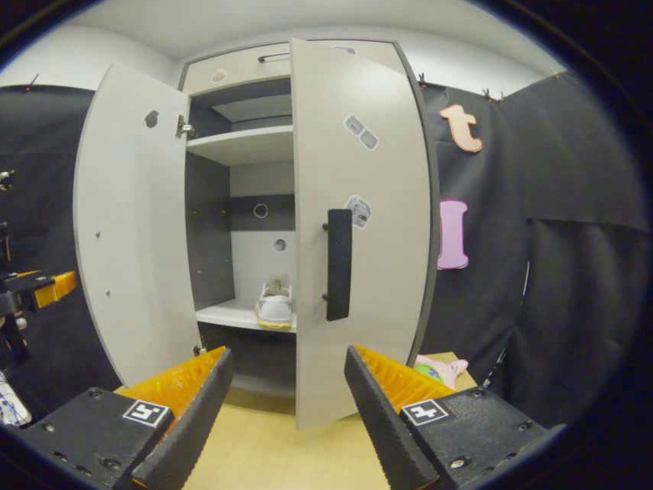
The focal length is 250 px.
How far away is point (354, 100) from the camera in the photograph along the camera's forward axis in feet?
1.034

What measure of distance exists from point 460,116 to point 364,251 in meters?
1.098

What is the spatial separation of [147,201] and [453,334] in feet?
4.245

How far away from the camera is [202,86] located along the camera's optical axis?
1.304 ft

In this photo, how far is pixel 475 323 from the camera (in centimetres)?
98.7

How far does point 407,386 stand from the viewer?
9.4 centimetres

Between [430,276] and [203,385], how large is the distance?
429mm

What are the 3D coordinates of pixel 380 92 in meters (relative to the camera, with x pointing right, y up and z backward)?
(0.109, 0.299, -0.341)

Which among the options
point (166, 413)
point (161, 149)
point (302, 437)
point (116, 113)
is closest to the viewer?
point (166, 413)

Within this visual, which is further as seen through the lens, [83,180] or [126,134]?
[126,134]

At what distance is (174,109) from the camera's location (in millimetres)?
365

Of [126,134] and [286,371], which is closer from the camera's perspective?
[126,134]

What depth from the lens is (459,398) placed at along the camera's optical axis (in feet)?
0.236

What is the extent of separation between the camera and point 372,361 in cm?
12.5

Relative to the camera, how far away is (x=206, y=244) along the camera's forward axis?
56.1cm

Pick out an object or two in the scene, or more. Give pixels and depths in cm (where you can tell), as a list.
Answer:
- cabinet (243, 144): 48.5 cm
- low shelf (232, 314): 51.5 cm
- dark handle (338, 264)

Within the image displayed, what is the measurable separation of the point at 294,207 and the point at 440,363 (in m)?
0.776

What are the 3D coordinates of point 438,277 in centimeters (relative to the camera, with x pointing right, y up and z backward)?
(50.4, -15.2, -100.2)
